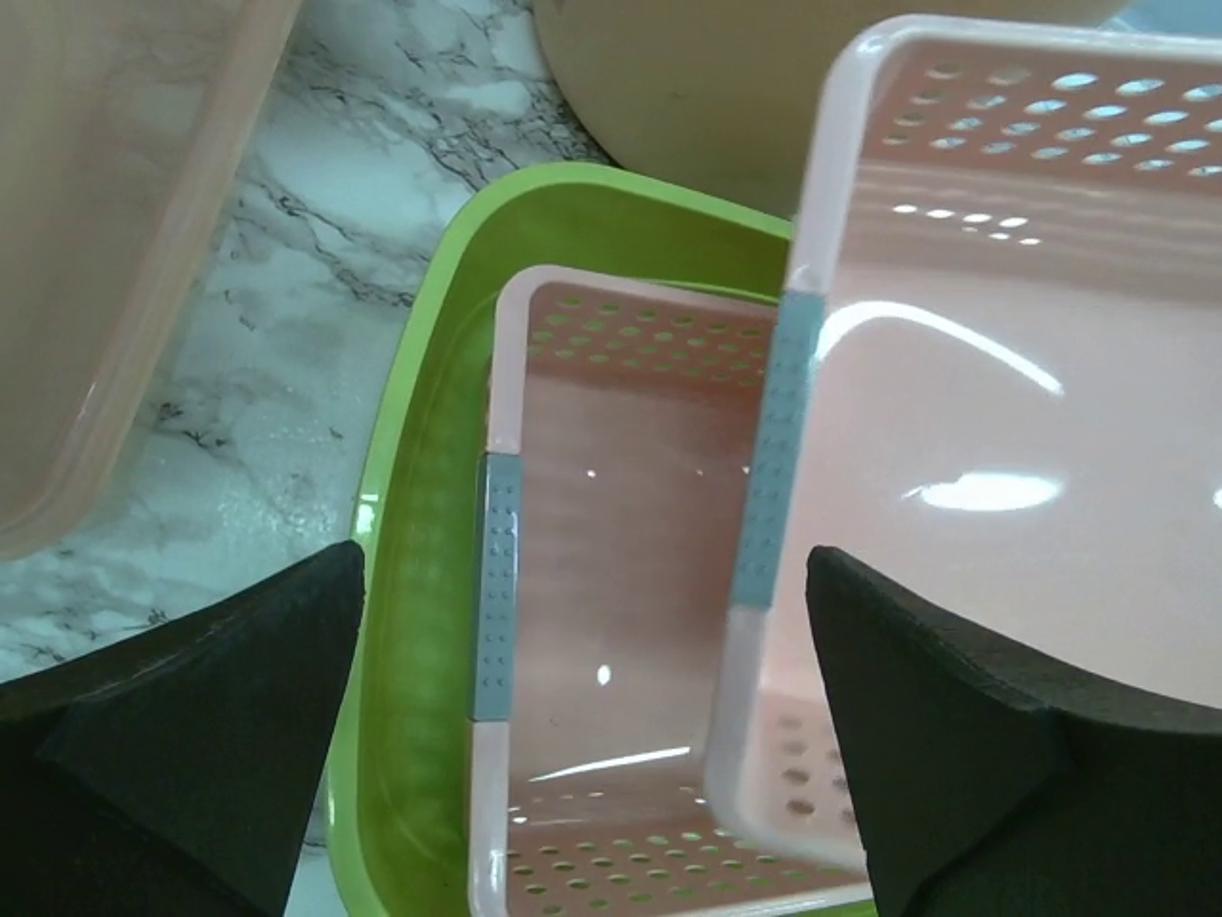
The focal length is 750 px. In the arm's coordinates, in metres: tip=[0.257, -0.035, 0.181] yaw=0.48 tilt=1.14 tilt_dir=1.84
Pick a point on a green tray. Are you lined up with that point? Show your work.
Green tray: at (596, 218)
Where the gripper would land if lowered vertically: (482, 588)
Gap right in the picture ≈ 0.042 m
Gap up in the picture ≈ 0.139 m
Picture right, in the arm's axes = (cos(yaw), sin(yaw)) = (cos(0.48), sin(0.48)) = (0.887, 0.462)
Picture up, in the arm's axes = (-sin(yaw), cos(yaw)) = (-0.462, 0.887)
Move = gap right × picture right + gap up × picture up = 0.042 × (0.887, 0.462) + 0.139 × (-0.462, 0.887) = (-0.027, 0.143) m
New position = tip + move = (0.257, -0.035) + (-0.027, 0.143) = (0.230, 0.108) m
Distance to move = √((-0.027)² + 0.143²) = 0.146 m
Lined up (within 0.02 m)? 0.146 ≥ 0.02, so no
